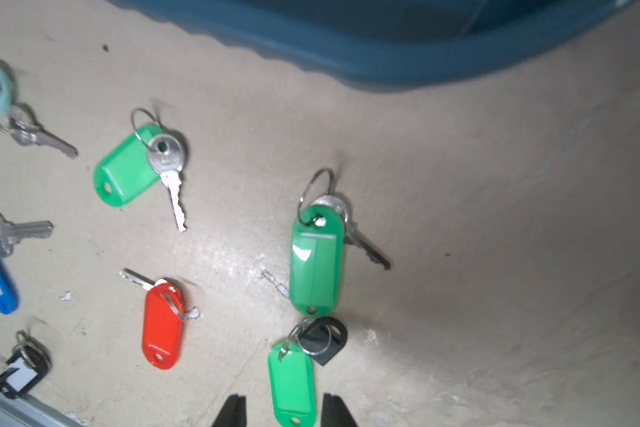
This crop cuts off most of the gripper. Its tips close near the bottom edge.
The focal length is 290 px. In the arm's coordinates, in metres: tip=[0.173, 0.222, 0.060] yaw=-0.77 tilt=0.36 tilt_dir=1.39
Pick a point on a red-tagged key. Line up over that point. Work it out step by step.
Red-tagged key: pixel (163, 301)
Where the gripper would land: (303, 349)
Offset right in the image ≈ -0.071 m
Offset up in the image ≈ 0.017 m
Image right, in the arm's axes = (cos(yaw), sin(yaw)) = (cos(-0.77), sin(-0.77)) = (0.718, -0.696)
Image up, in the arm's axes = (-sin(yaw), cos(yaw)) = (0.696, 0.718)
Move = offset right * image right + offset up * image up = -0.071 * (0.718, -0.696) + 0.017 * (0.696, 0.718) = (-0.039, 0.062) m
New position = tip + move = (0.173, 0.222) + (-0.039, 0.062) = (0.134, 0.284) m
Length of the move = sqrt((-0.039)^2 + 0.062^2) = 0.073 m
Lined up already (within 0.02 m)? 0.073 >= 0.02, so no
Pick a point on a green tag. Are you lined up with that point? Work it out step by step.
Green tag: pixel (292, 373)
Where the gripper would land: (303, 349)
Offset right in the image ≈ -0.006 m
Offset up in the image ≈ -0.014 m
Image right, in the arm's axes = (cos(yaw), sin(yaw)) = (cos(-0.77), sin(-0.77)) = (0.718, -0.696)
Image up, in the arm's axes = (-sin(yaw), cos(yaw)) = (0.696, 0.718)
Move = offset right * image right + offset up * image up = -0.006 * (0.718, -0.696) + (-0.014) * (0.696, 0.718) = (-0.014, -0.006) m
New position = tip + move = (0.173, 0.222) + (-0.014, -0.006) = (0.159, 0.216) m
Length of the move = sqrt((-0.014)^2 + (-0.006)^2) = 0.015 m
Lined up (within 0.02 m)? 0.015 < 0.02, so yes
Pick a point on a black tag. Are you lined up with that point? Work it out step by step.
Black tag: pixel (323, 337)
Where the gripper would land: (303, 349)
Offset right in the image ≈ 0.009 m
Offset up in the image ≈ 0.006 m
Image right, in the arm's axes = (cos(yaw), sin(yaw)) = (cos(-0.77), sin(-0.77)) = (0.718, -0.696)
Image up, in the arm's axes = (-sin(yaw), cos(yaw)) = (0.696, 0.718)
Move = offset right * image right + offset up * image up = 0.009 * (0.718, -0.696) + 0.006 * (0.696, 0.718) = (0.011, -0.002) m
New position = tip + move = (0.173, 0.222) + (0.011, -0.002) = (0.184, 0.220) m
Length of the move = sqrt(0.011^2 + (-0.002)^2) = 0.011 m
Lined up (within 0.02 m)? 0.011 < 0.02, so yes
